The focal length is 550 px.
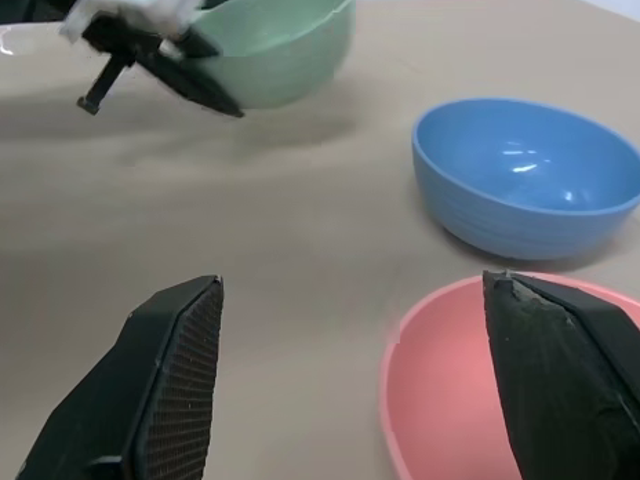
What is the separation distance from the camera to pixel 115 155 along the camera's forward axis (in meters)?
0.360

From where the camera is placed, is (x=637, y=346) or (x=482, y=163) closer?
(x=637, y=346)

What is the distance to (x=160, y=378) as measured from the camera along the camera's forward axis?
0.065m

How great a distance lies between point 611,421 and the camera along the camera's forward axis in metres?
0.062

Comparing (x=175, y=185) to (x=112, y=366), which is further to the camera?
(x=175, y=185)

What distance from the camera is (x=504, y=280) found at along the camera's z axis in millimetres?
96

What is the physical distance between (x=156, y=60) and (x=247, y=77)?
0.191ft

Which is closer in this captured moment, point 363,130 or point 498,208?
point 498,208

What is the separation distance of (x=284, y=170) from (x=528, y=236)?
0.519 feet

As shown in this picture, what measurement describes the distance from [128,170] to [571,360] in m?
0.323

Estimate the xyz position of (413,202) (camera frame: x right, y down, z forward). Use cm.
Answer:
(5.8, -2.4, 34.1)

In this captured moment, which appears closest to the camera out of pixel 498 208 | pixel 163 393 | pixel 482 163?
pixel 163 393

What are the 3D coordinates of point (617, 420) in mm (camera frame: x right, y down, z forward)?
(33, 20, 62)

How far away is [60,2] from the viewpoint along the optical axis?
0.291 metres

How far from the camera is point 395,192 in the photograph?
1.143 ft

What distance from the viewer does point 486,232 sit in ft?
0.935

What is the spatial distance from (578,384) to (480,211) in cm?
21.4

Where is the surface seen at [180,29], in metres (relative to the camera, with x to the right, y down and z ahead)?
(-0.074, -0.112, 0.283)

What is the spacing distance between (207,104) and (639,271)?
0.281 meters

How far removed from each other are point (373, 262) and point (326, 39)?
0.154 meters

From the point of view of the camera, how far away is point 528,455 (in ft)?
0.266

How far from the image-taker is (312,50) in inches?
13.72

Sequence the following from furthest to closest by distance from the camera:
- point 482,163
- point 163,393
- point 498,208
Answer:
1. point 482,163
2. point 498,208
3. point 163,393
